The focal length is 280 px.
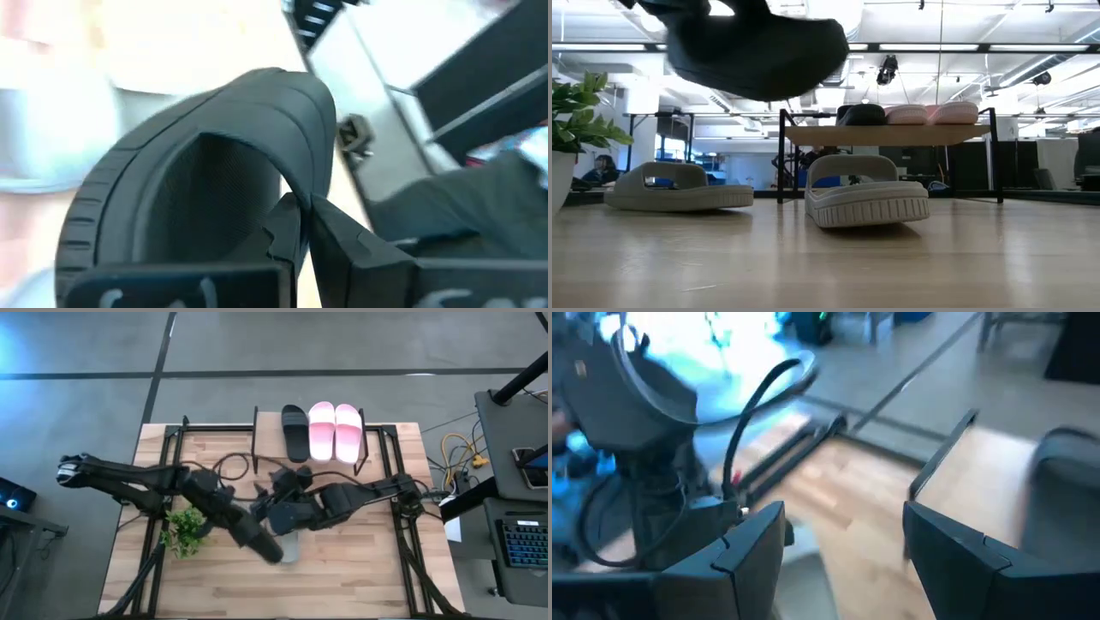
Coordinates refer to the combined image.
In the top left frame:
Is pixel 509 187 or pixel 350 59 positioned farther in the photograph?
pixel 350 59

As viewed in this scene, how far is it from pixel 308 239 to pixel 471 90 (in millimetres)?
1925

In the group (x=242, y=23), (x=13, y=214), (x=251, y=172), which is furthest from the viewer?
(x=242, y=23)

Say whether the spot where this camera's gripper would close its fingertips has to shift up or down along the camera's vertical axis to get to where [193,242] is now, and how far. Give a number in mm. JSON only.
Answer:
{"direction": "down", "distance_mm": 21}

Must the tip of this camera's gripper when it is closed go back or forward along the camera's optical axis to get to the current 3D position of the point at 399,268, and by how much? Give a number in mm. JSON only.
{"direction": "back", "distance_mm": 70}

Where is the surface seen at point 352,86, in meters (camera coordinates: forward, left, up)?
(1.908, -0.525, 0.487)

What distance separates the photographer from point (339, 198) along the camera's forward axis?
40.6 centimetres

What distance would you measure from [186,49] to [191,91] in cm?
8.2

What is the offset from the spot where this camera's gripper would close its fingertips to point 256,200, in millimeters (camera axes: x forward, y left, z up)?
(58, 22, -8)

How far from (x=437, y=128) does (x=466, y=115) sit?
0.189 meters

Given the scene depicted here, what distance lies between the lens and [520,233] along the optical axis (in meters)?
0.644

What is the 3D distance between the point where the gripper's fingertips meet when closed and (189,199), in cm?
5.3

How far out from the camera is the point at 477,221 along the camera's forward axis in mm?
712

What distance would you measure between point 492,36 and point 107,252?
1.998 m

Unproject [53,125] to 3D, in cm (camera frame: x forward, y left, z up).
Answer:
(27.9, 22.7, 3.1)

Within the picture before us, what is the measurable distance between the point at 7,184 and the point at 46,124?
68 millimetres

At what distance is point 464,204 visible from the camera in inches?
29.12

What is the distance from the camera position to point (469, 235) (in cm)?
73.2

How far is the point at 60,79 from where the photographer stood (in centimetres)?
31.2

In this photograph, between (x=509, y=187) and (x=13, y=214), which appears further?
(x=509, y=187)

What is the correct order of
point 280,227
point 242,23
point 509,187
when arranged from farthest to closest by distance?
point 509,187, point 242,23, point 280,227

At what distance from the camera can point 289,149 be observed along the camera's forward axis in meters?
0.102

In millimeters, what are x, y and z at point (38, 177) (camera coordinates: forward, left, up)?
(254, 220, -19)

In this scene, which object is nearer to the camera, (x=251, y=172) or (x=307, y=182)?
(x=307, y=182)

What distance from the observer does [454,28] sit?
2.449 metres

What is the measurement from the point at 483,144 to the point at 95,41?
1928 millimetres

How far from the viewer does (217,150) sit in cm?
13.8
